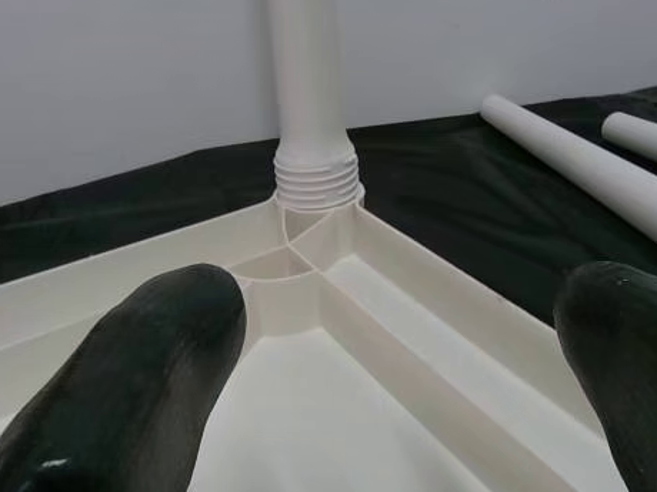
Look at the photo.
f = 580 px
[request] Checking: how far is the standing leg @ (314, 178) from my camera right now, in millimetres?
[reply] 329 mm.
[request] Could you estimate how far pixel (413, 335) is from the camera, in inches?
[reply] 11.0 in.
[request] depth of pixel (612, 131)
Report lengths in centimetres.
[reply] 49.3 cm.
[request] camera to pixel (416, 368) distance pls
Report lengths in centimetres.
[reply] 24.1 cm.
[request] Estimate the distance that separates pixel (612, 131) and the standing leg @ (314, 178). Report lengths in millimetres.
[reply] 308 mm.
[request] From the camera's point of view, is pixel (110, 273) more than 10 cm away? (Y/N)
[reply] Y.
